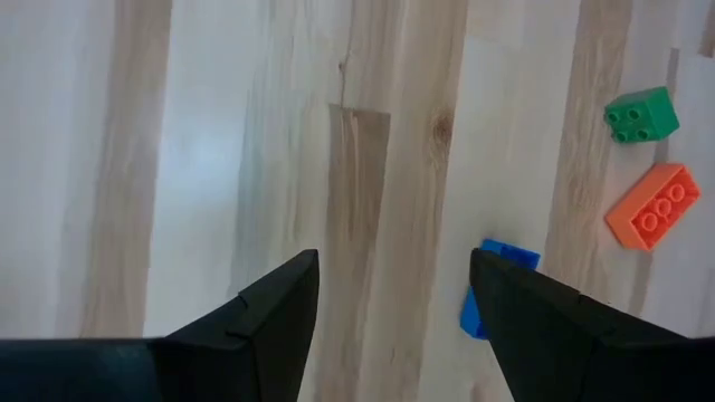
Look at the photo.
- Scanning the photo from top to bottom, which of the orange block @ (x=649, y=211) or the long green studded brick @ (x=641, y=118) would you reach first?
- The long green studded brick.
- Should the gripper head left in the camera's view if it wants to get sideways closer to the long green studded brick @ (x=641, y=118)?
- No.
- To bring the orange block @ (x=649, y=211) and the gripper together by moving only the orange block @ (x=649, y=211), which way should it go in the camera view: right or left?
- Left.
